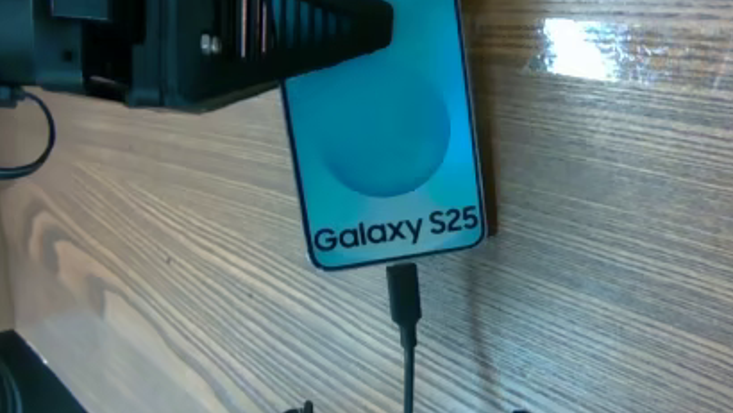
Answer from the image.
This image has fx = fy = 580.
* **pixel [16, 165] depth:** 68.2 cm
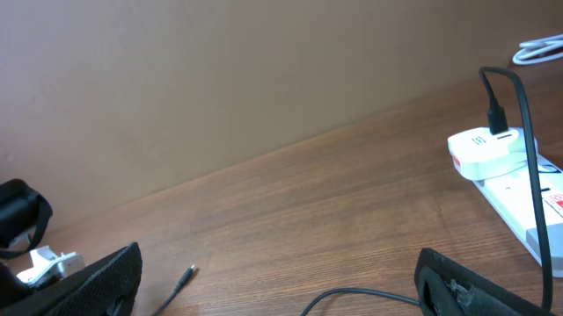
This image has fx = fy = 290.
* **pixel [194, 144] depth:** 67.0 cm
